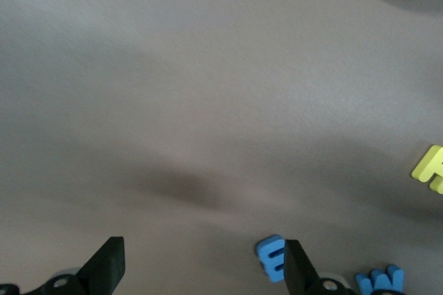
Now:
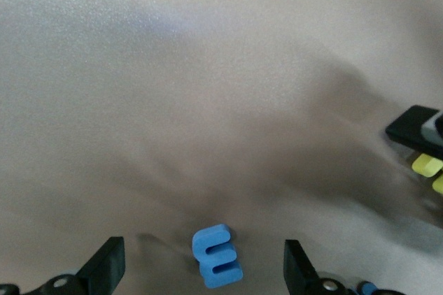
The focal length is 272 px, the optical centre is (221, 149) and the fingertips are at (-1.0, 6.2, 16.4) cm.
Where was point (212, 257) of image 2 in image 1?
[274, 259]
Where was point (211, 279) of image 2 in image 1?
[273, 276]
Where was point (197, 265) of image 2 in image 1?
[262, 266]
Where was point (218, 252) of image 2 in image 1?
[277, 256]
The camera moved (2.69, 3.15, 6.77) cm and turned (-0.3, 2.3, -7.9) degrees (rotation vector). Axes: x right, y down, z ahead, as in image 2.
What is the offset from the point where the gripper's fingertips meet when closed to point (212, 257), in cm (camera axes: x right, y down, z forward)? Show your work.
In image 1: (274, 259)
Lens distortion: small
With the camera's turn undone = (274, 259) rotated by (0.3, -2.3, 7.9) degrees = (247, 262)
Disparity in x = 247 - 212 = 35 px
Pixels from centre = 247 - 221 = 26 px
Depth = (focal length * move right - pixels from centre * move ahead) / disparity = (272 * 2.69 - 26 * 6.77) / 35 = (731.68 - 176.02) / 35 = 555.66 / 35 = 15.9 cm
Right of the camera = (x - centre x) * depth / focal length = (212 - 221) * 15.9 / 272 = -0.5 cm
Down from the camera = (y - centre y) * depth / focal length = (257 - 149) * 15.9 / 272 = 6.3 cm
From the fingertips = (right, down, depth) - fingertips = (-0.5, 6.3, 15.9) - (-1.0, 6.2, 16.4) = (0.5, 0.1, -0.5) cm
If I closed now, would that point be between the fingertips? yes
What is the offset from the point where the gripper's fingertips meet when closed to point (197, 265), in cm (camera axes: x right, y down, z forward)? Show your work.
In image 1: (262, 266)
Lens distortion: small
With the camera's turn undone = (262, 266) rotated by (0.3, -2.3, 7.9) degrees = (235, 268)
Disparity in x = 235 - 197 = 38 px
Pixels from centre = 235 - 221 = 14 px
Depth = (focal length * move right - pixels from centre * move ahead) / disparity = (272 * 2.69 - 14 * 6.77) / 38 = (731.68 - 94.78) / 38 = 636.9 / 38 = 16.8 cm
Right of the camera = (x - centre x) * depth / focal length = (197 - 221) * 16.8 / 272 = -1.5 cm
Down from the camera = (y - centre y) * depth / focal length = (265 - 149) * 16.8 / 272 = 7.2 cm
From the fingertips = (right, down, depth) - fingertips = (-1.5, 7.2, 16.8) - (-1.0, 6.2, 16.4) = (-0.5, 1.0, 0.4) cm
If I closed now, would that point be between the fingertips? maybe
